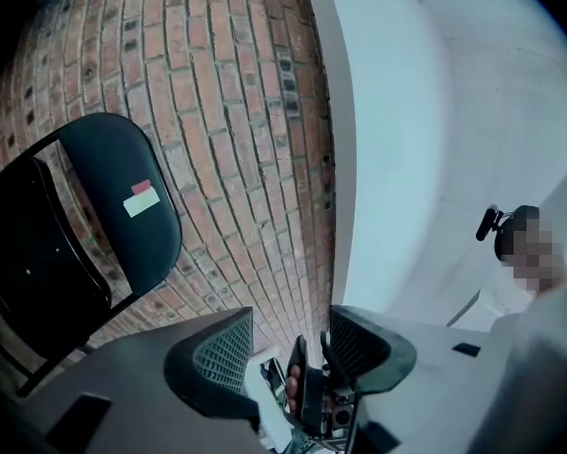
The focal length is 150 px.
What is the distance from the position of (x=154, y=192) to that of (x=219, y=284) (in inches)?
14.58

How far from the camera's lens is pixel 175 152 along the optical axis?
302mm

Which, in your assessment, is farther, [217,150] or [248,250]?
[248,250]

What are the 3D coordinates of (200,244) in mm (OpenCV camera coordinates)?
(-249, 50, 418)

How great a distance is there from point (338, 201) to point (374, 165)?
18.1 centimetres

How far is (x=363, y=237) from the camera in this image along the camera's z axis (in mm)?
575

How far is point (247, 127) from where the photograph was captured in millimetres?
359

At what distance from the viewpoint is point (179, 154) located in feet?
1.01

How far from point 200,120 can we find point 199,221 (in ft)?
0.87

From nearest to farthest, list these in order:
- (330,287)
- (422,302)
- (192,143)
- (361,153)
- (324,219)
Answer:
(192,143) < (361,153) < (324,219) < (330,287) < (422,302)

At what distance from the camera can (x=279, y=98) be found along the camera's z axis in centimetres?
35.8

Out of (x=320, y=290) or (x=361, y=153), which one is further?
(x=320, y=290)

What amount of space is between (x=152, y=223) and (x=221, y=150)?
24.6 cm

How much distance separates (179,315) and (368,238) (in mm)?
842

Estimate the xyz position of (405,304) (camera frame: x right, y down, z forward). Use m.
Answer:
(2.135, 1.347, 1.964)

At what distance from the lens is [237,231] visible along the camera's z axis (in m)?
0.46

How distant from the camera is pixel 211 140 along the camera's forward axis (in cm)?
33.2

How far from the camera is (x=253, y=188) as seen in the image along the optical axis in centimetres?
43.5

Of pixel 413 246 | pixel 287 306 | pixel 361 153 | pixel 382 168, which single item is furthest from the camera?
pixel 413 246

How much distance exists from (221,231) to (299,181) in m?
0.30

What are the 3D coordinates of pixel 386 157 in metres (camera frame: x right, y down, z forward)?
(0.366, -0.257, 0.449)

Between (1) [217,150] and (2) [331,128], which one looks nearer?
(1) [217,150]

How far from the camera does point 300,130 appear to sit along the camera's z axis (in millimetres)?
427
